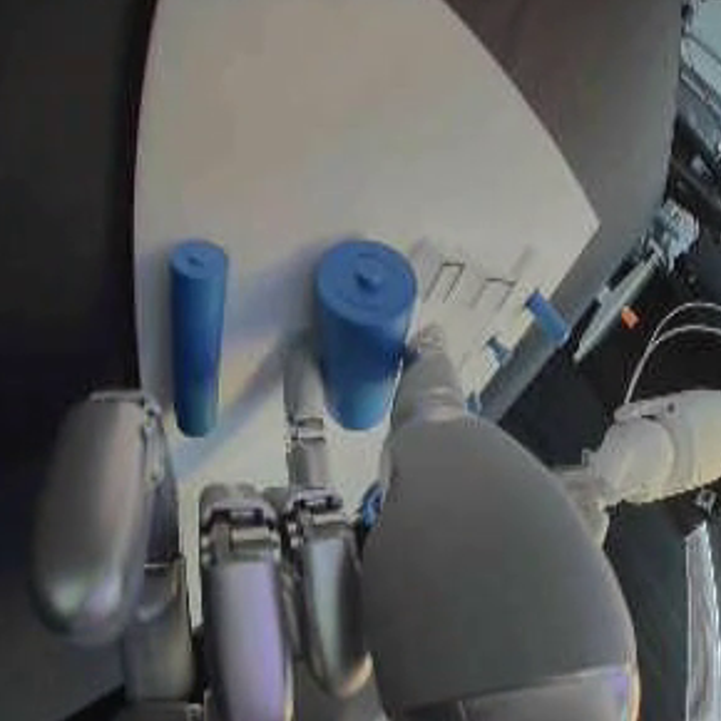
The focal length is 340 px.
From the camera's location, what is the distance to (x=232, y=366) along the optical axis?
116 mm

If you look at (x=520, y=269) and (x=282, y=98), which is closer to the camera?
(x=282, y=98)

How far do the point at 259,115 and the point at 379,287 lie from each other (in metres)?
0.054

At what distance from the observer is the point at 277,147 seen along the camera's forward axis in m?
0.081

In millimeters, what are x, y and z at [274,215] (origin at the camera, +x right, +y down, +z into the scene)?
(-24, -34, 93)

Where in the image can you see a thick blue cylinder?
(364,331)

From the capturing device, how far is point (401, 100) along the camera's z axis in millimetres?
94

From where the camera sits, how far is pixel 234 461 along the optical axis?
0.494 ft

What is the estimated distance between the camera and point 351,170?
0.100 m

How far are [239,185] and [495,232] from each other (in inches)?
5.67

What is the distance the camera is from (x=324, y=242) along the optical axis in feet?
0.365

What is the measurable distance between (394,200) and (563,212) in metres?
0.176

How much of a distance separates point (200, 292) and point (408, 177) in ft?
0.260

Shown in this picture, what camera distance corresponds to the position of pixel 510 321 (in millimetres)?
285

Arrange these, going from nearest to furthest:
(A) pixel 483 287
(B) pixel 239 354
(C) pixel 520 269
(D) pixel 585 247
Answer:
(B) pixel 239 354 → (A) pixel 483 287 → (C) pixel 520 269 → (D) pixel 585 247

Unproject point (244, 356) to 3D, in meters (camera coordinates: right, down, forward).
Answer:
(-0.042, -0.002, 0.117)

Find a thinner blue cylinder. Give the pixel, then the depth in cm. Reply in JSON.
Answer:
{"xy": [197, 336], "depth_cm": 7.9}

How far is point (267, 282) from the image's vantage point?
105 mm

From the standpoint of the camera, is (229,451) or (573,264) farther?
(573,264)
